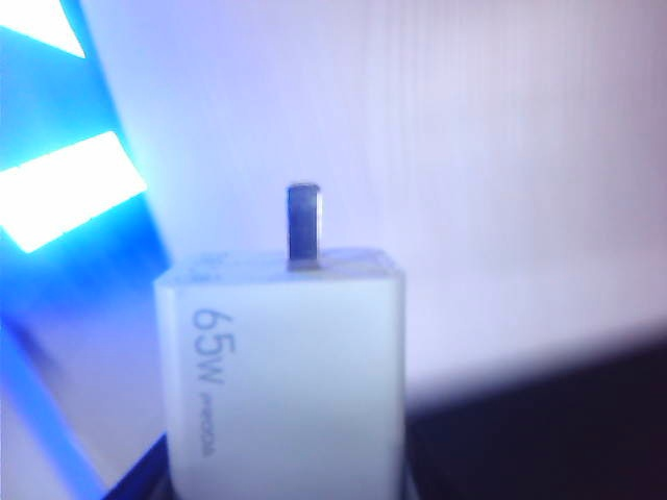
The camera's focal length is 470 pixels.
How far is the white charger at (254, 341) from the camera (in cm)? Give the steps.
Real span ≈ 3.9 cm
Endpoints: (161, 341), (403, 341)
Apparent span = 403 - 161 = 242 px
Depth = focal length * real span / apparent span = 470 * 3.9 / 242 = 7.6 cm
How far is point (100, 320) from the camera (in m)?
0.233
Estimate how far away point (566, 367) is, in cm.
22.9
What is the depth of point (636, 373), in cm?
22.7
